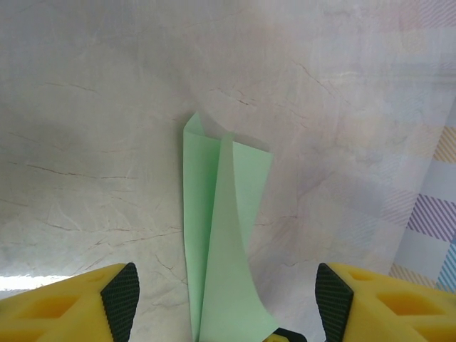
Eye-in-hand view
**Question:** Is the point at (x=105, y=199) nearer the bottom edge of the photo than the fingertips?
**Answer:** No.

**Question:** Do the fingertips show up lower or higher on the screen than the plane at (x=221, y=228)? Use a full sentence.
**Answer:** The fingertips are lower in the photo.

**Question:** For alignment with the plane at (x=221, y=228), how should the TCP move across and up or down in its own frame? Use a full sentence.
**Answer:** In the gripper's own frame, pointing the fingers straight at the plane at (x=221, y=228) calls for a shift of 2 mm left and 34 mm down.

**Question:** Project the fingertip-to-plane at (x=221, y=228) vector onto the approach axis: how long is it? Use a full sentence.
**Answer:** The approach depth from the fingertips to the plane at (x=221, y=228) is about 71 mm.

